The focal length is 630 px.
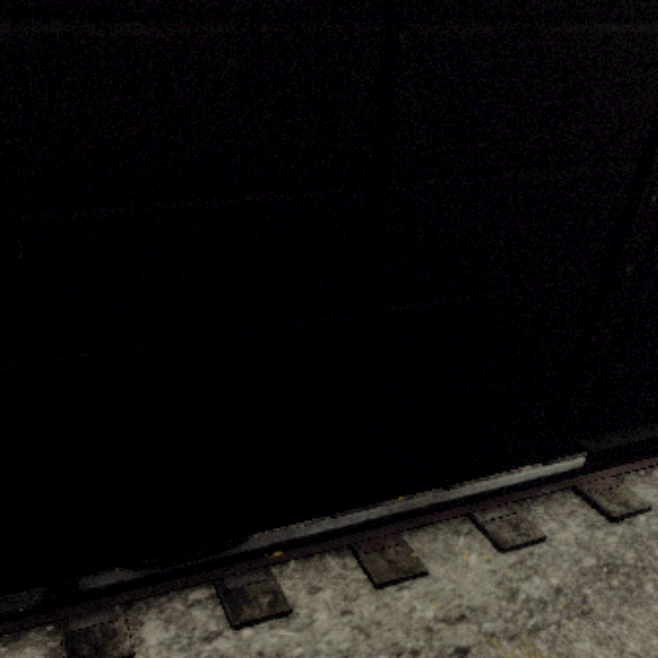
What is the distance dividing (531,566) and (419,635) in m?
1.08

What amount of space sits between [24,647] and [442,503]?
3.09m

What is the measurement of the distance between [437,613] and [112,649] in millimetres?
2125

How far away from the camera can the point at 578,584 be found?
4.51 metres

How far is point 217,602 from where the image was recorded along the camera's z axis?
394 centimetres

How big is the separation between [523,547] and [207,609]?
239 cm

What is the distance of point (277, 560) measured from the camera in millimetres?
4232

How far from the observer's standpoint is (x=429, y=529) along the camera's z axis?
4.79 metres

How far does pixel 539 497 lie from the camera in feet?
17.3

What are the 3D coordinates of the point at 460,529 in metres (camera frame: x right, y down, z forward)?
(1.00, 1.57, 4.82)

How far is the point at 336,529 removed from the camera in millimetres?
4382

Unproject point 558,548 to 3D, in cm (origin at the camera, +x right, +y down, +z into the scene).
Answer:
(169, 166, 473)

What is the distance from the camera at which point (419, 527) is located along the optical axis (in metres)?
4.72

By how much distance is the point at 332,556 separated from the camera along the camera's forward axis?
4.42 m

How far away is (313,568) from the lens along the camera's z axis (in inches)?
169

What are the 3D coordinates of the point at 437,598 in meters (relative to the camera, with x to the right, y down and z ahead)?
(0.73, 1.85, 4.19)
